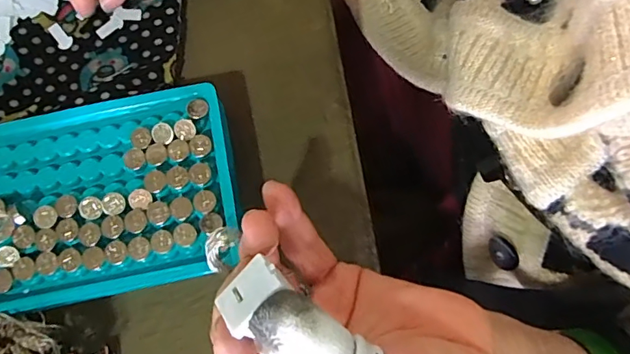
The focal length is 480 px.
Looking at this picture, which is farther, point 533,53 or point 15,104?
point 15,104

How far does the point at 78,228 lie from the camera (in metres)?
0.23

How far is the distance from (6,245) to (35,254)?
1.6 centimetres

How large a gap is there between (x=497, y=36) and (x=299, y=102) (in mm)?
113

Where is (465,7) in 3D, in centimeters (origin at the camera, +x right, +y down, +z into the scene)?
(7.1, -8.1, 23.1)

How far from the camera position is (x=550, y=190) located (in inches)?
8.66

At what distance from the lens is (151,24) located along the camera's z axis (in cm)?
28.8

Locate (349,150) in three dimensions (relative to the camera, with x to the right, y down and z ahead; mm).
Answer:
(19, -15, 277)

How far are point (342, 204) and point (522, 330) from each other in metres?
0.11

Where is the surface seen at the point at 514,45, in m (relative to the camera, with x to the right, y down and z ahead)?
(0.091, -0.060, 0.223)

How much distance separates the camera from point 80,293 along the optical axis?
23.6 cm

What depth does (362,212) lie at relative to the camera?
0.27m

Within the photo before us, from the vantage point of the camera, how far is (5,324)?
0.23m

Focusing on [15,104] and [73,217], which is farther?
[15,104]

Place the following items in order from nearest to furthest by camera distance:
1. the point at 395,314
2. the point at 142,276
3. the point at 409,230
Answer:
the point at 395,314, the point at 142,276, the point at 409,230

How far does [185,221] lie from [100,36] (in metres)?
0.14

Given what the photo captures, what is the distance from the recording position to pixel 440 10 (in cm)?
32.9

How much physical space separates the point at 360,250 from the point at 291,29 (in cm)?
13.9

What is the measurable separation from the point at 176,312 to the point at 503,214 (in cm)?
19.2

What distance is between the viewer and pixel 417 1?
0.37 m

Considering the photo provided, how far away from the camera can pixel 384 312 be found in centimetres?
21.7

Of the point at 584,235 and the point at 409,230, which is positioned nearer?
the point at 584,235

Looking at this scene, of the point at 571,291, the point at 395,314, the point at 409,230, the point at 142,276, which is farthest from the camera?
the point at 409,230
